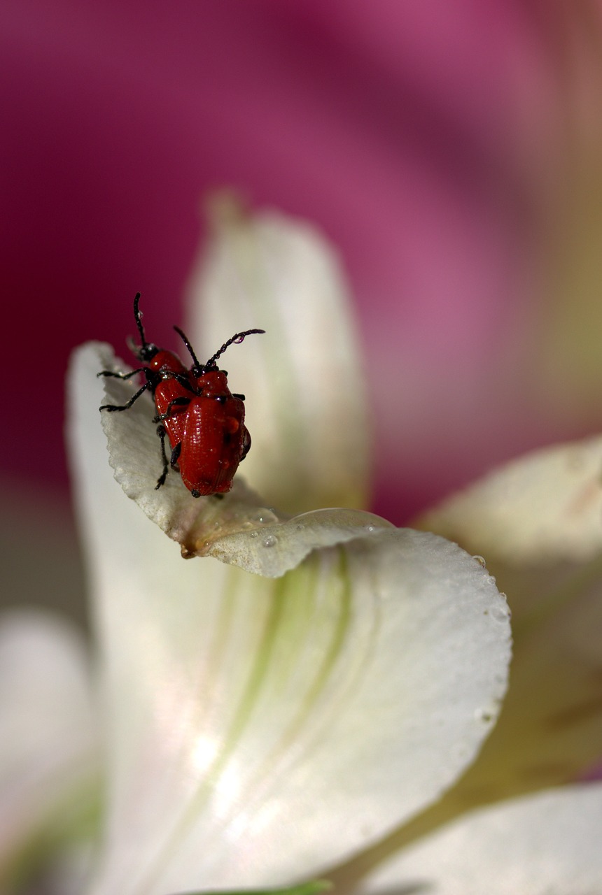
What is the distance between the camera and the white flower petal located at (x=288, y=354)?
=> 4.0 inches.
